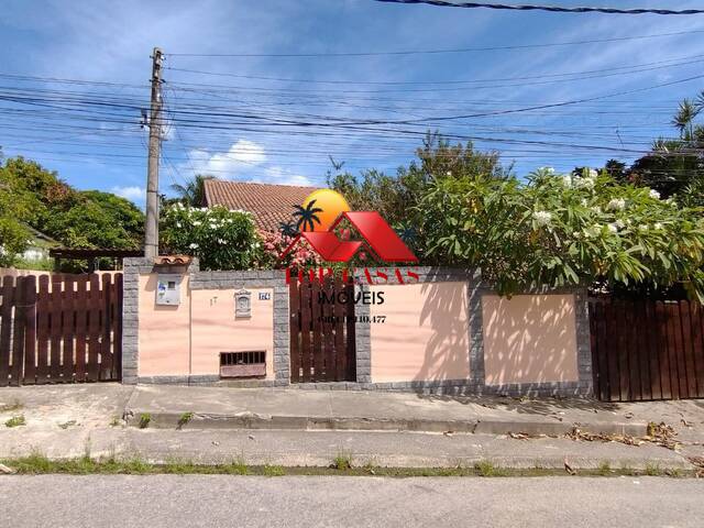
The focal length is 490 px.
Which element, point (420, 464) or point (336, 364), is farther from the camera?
point (336, 364)

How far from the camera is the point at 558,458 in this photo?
16.9ft

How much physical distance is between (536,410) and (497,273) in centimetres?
194

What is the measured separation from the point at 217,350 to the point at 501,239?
4.15 m

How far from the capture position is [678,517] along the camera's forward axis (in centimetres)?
385

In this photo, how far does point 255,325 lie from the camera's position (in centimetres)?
684

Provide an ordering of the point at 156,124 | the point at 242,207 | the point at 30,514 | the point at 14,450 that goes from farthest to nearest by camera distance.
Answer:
the point at 242,207 > the point at 156,124 > the point at 14,450 > the point at 30,514

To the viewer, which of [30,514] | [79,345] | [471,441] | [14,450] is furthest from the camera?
[79,345]

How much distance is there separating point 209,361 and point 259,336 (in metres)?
0.75

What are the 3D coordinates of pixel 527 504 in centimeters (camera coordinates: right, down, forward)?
(144, 197, 399)

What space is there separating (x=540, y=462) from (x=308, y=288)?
3674mm

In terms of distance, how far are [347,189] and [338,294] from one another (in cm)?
769

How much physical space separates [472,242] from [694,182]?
16.8 ft

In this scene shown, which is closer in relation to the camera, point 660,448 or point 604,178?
point 660,448

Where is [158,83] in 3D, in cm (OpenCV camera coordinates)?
(-359, -337, 906)

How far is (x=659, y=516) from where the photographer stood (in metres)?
3.86

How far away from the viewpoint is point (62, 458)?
4.51 metres

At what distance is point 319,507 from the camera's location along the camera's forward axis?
3725mm

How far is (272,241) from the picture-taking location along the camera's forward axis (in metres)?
9.12

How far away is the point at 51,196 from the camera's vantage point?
29016mm

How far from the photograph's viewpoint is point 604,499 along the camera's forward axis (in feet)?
13.7

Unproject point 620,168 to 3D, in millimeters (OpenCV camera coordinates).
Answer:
(7783, -2753, 14086)

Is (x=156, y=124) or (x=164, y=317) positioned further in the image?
(x=156, y=124)
